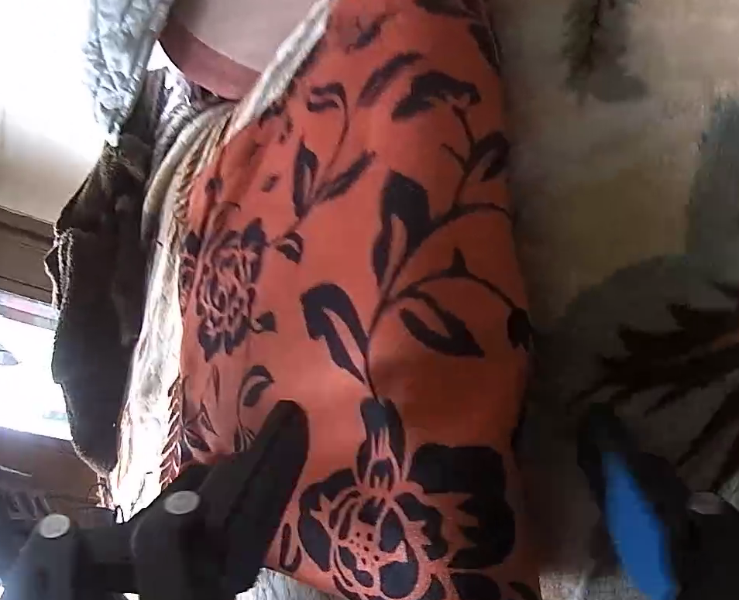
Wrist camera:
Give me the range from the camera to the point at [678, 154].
Maybe 0.105 m.
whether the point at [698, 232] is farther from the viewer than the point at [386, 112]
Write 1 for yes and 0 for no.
0
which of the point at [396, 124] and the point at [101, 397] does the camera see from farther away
The point at [101, 397] is more distant.
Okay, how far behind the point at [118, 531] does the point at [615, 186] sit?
0.041 m behind.
